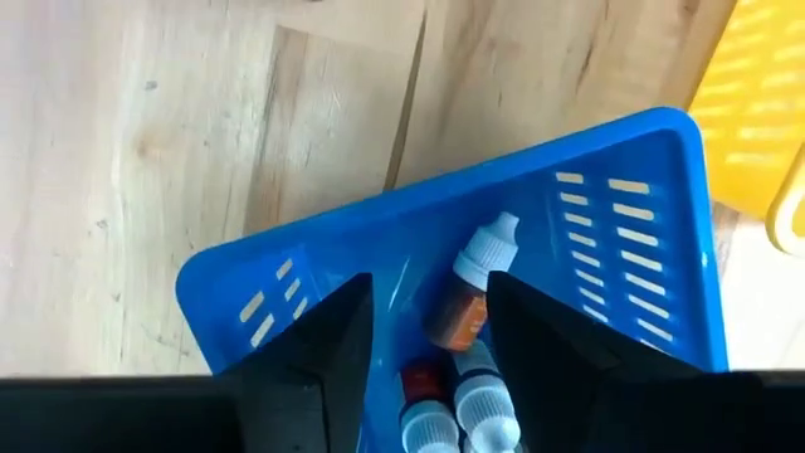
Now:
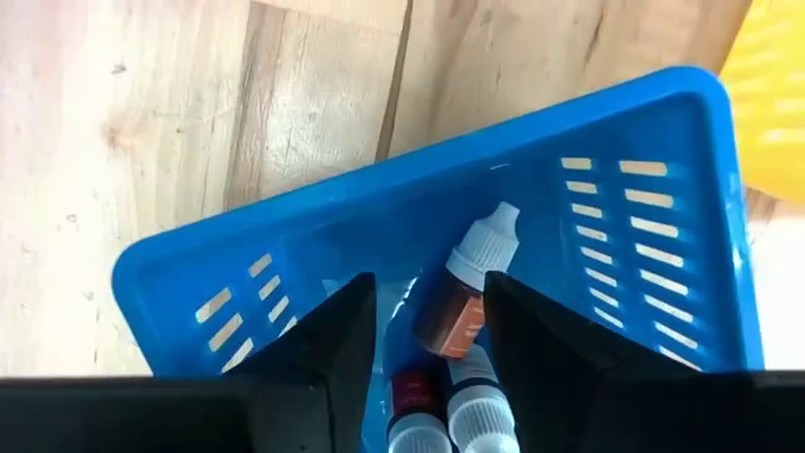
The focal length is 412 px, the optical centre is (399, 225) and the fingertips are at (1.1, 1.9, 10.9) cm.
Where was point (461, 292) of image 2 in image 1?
[466, 291]
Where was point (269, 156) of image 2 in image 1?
[290, 167]
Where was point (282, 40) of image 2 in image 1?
[304, 62]
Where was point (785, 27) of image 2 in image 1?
[748, 63]
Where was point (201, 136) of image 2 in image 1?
[227, 148]
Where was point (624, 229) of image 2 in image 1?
[611, 237]
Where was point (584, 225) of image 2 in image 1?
[575, 232]
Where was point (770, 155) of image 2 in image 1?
[733, 174]
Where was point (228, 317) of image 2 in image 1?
[263, 317]
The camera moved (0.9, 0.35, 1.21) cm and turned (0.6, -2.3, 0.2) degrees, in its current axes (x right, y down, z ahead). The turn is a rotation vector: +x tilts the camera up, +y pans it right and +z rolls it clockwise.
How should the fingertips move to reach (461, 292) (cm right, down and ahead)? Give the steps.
Same point in image 1: (466, 291)
Lens distortion: small
Without the rotation = (466, 291) rotated by (-0.6, 2.3, -0.2) degrees = (483, 296)
Parallax in x = 483 - 461 = 22 px
Pixels from centre = 483 - 399 = 84 px
Depth = (focal length * move right - pixels from centre * move ahead) / parallax = (412 * 0.9 - 84 * 1.21) / 22 = (370.8 - 101.64) / 22 = 269.16 / 22 = 12.2 cm
Right of the camera = (x - centre x) * depth / focal length = (461 - 399) * 12.2 / 412 = 1.8 cm
Down from the camera = (y - centre y) * depth / focal length = (292 - 225) * 12.2 / 412 = 2.0 cm
Offset = (right, down, depth) - fingertips = (1.8, 2.0, 12.2) - (1.1, 1.9, 10.9) = (0.7, 0.1, 1.3) cm
If I closed now, would that point be between the fingertips? maybe
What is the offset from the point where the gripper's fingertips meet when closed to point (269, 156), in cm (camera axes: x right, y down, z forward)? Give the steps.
Same point in image 1: (290, 167)
Lens distortion: small
Without the rotation = (290, 167) rotated by (-0.6, 2.3, -0.2) degrees = (307, 172)
Parallax in x = 307 - 269 = 38 px
Pixels from centre = 307 - 399 = -92 px
Depth = (focal length * move right - pixels from centre * move ahead) / parallax = (412 * 0.9 - (-92) * 1.21) / 38 = (370.8 - (-111.32)) / 38 = 482.12 / 38 = 12.7 cm
Right of the camera = (x - centre x) * depth / focal length = (269 - 399) * 12.7 / 412 = -4.0 cm
Down from the camera = (y - centre y) * depth / focal length = (156 - 225) * 12.7 / 412 = -2.1 cm
Offset = (right, down, depth) - fingertips = (-4.0, -2.1, 12.7) - (1.1, 1.9, 10.9) = (-5.1, -4.0, 1.8) cm
If I closed now, would that point be between the fingertips? no
